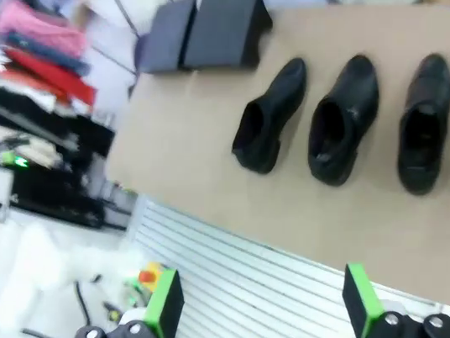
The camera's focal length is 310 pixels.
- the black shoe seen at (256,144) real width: 3.4 inches
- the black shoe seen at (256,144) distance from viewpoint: 22.2 inches
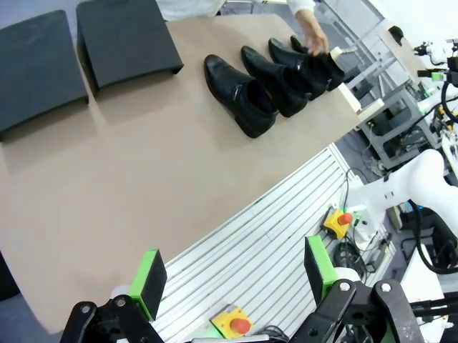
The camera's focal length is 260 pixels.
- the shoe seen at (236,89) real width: 4.1 inches
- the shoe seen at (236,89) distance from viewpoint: 23.9 inches
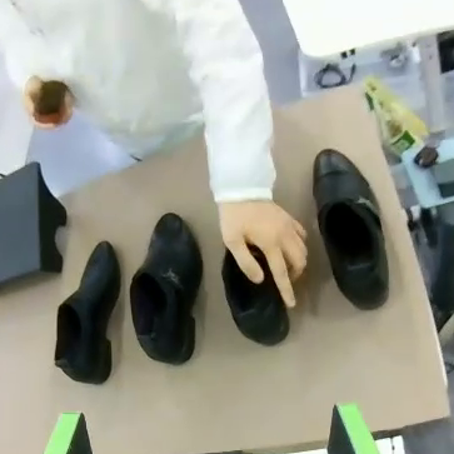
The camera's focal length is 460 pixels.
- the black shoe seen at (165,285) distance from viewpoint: 26.4 inches
